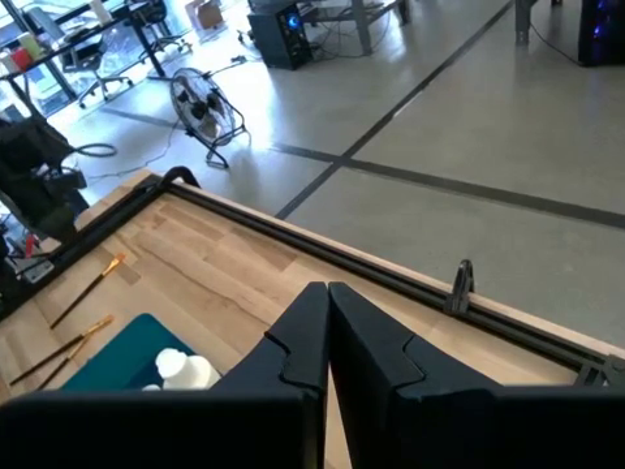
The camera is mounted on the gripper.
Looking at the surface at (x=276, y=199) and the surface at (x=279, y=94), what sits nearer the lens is the surface at (x=276, y=199).
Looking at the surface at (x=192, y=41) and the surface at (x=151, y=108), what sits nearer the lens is the surface at (x=151, y=108).
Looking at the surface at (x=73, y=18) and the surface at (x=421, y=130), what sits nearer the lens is the surface at (x=421, y=130).
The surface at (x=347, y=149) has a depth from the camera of 2.47 m.
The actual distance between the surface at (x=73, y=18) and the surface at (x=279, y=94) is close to 2.24 m.
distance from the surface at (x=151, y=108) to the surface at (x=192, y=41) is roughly 1.52 m
